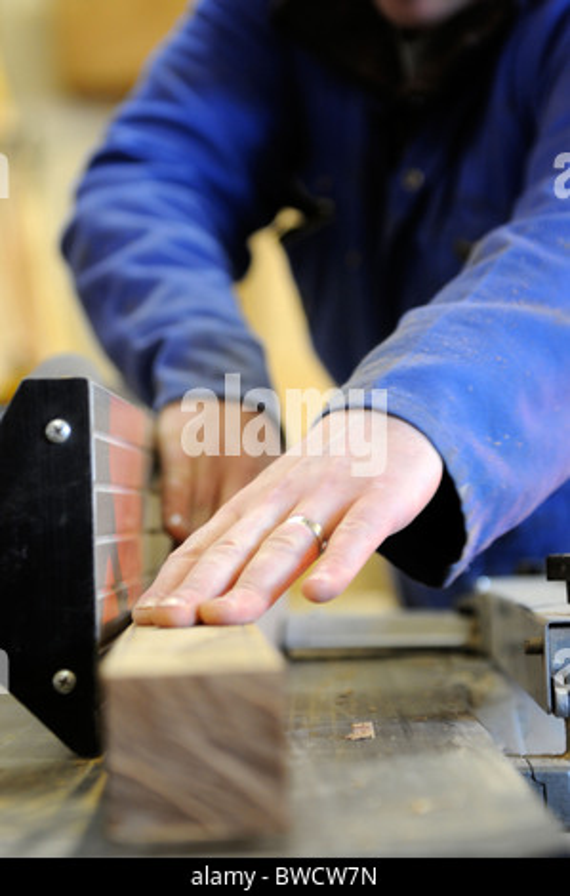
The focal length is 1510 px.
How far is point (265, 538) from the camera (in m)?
0.83
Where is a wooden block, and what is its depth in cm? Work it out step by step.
Location: (195, 734)
Edges: (193, 628), (193, 841)
Apparent span = 841 - 628 = 213 px
Actual span ≈ 9.5 cm
Distance from the camera = focal length * actual span / apparent span = 1510 * 9.5 / 213 = 67.3 cm
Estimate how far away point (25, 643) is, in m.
0.84
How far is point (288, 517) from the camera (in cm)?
83.7
